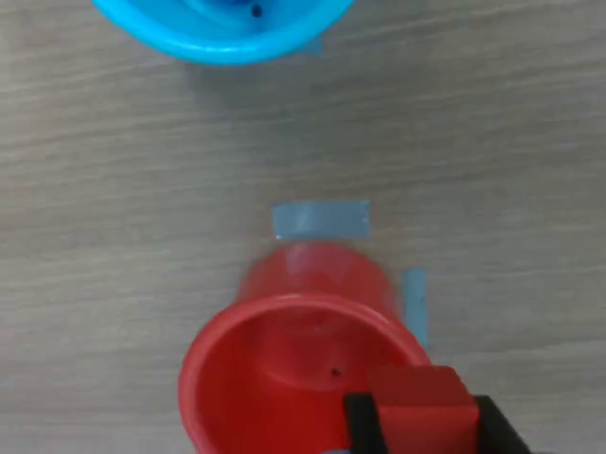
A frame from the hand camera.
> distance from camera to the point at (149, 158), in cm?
26.0
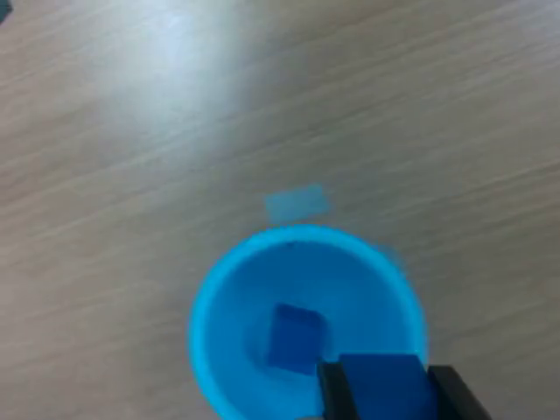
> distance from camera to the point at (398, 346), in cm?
24.0
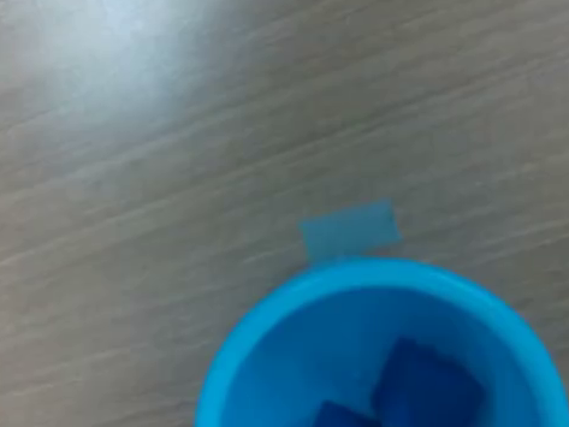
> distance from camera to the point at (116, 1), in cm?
26.0
